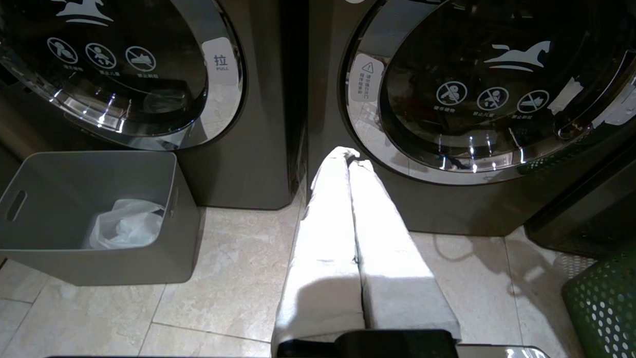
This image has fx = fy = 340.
the grey bin at 91,253 depth value - 0.716 m
the tiled floor at 229,284 range from camera - 0.975 m
depth reading for the white bag at 124,230 - 0.859 m
lens-to-laundry basket at 609,299 distance - 0.814 m
lens-to-spot at pixel 480,143 distance - 0.741 m
